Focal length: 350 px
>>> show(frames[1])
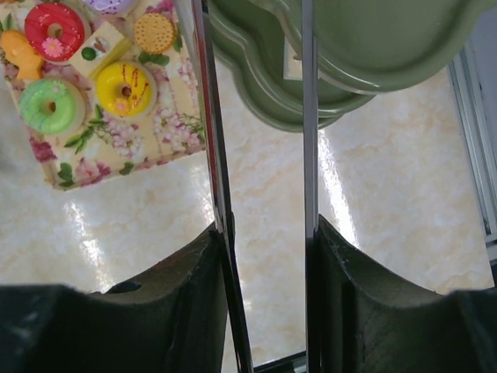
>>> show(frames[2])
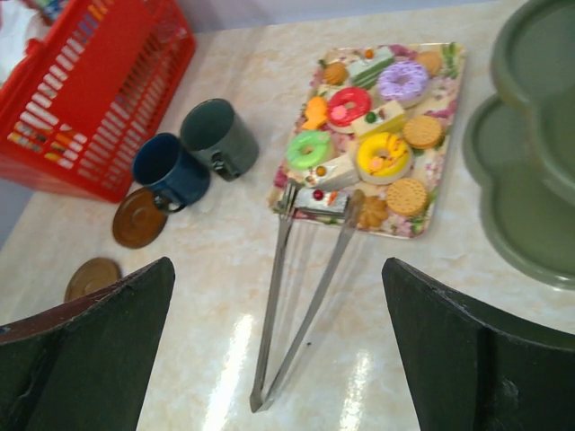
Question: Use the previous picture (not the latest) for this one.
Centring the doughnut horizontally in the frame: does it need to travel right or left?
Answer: right

